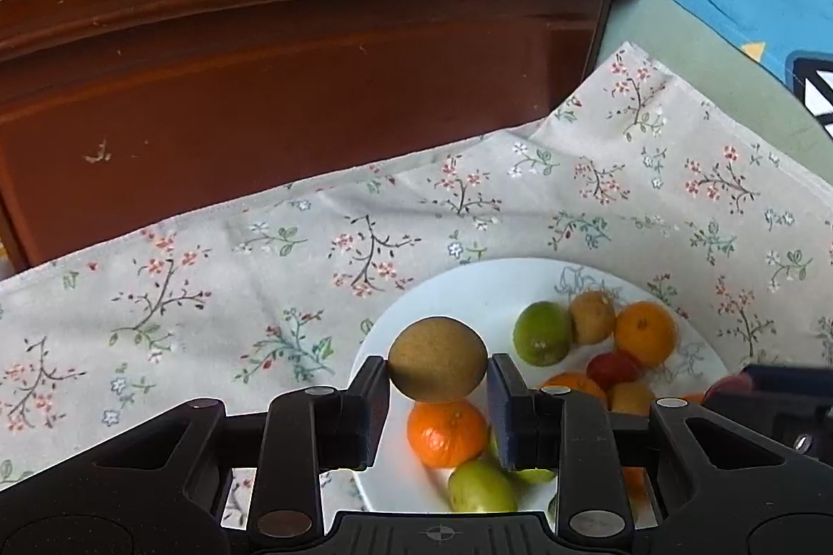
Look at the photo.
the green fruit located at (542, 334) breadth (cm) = 2.9
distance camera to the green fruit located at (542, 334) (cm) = 24.8
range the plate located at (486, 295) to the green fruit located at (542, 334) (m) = 0.046
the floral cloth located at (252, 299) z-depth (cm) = 27.0
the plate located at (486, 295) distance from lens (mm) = 285
